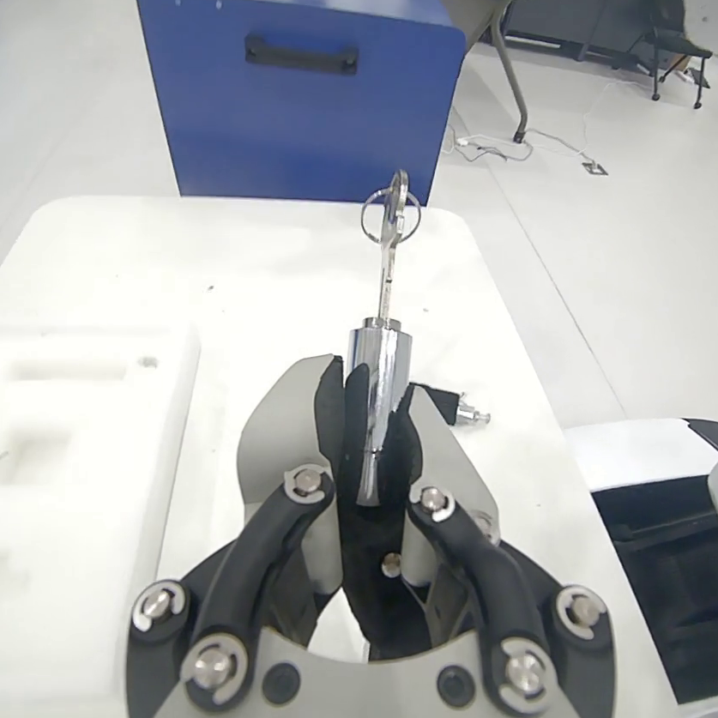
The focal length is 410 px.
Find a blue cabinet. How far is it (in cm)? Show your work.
Position in the image: (300, 81)
Edge pixels: (150, 64), (458, 77)
Apparent size = sqrt((458 - 150)**2 + (77 - 64)**2) = 308 px
True size ~ 40.7 cm
Distance from the camera = focal length * true size / apparent size = 410 * 40.7 / 308 = 54.2 cm
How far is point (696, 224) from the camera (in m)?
2.067
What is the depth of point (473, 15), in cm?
193.2
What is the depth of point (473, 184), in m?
1.973
